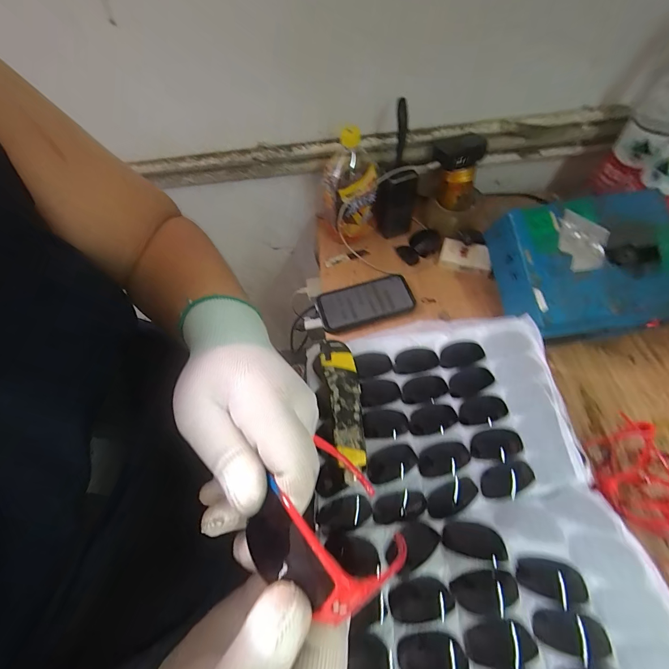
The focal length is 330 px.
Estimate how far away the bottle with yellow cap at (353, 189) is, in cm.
58.8
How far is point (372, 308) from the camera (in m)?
0.568
